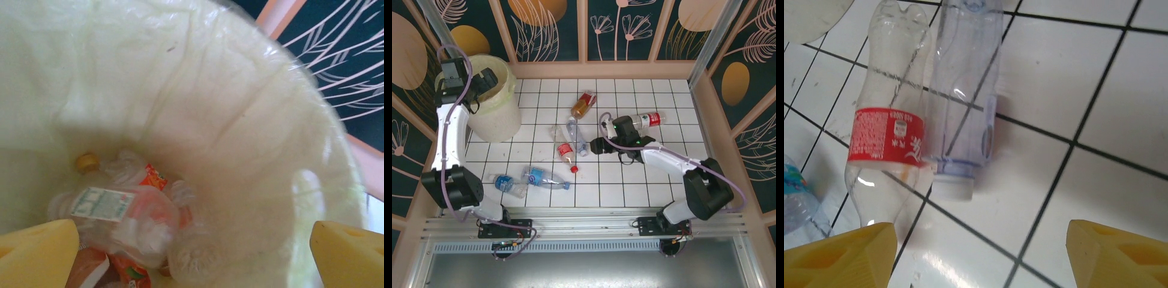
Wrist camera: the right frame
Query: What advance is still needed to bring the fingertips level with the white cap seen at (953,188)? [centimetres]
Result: 7.2 centimeters
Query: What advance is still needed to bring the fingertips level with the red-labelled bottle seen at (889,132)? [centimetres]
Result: 10.9 centimeters
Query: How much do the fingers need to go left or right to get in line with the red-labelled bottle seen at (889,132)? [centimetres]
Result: 7.3 centimeters to the left
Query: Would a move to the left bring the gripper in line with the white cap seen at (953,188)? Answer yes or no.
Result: yes
